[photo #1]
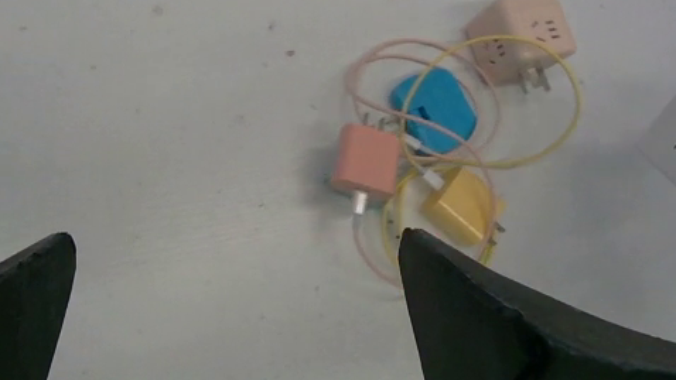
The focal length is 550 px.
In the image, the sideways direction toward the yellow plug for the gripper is right.
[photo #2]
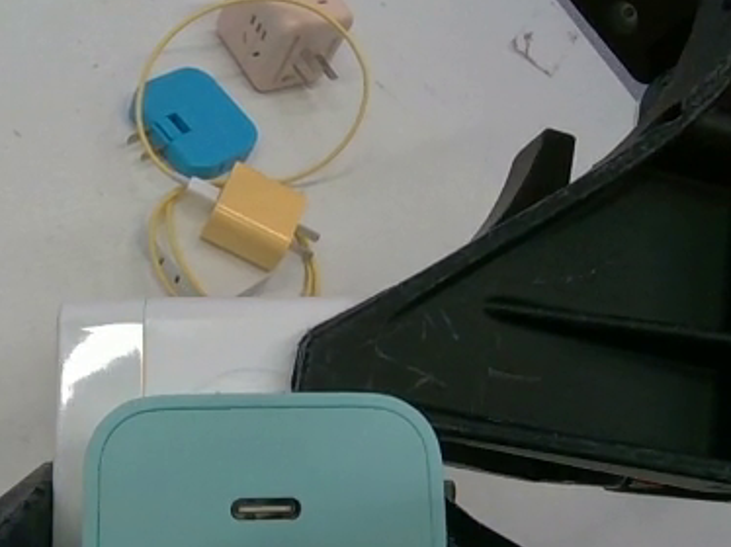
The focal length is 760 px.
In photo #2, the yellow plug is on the left.
